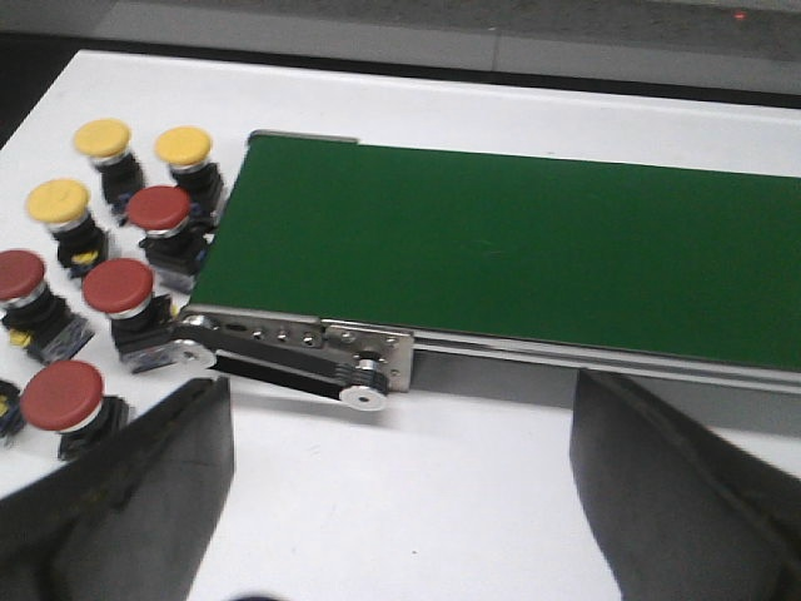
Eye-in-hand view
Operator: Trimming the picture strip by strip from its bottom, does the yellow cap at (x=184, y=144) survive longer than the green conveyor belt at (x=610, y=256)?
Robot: Yes
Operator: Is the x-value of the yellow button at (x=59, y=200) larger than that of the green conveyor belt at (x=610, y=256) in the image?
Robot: No
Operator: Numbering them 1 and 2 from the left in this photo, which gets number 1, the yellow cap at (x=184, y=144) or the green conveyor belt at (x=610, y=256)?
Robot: The yellow cap
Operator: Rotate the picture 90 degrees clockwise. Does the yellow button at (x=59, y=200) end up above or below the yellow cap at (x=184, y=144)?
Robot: Above
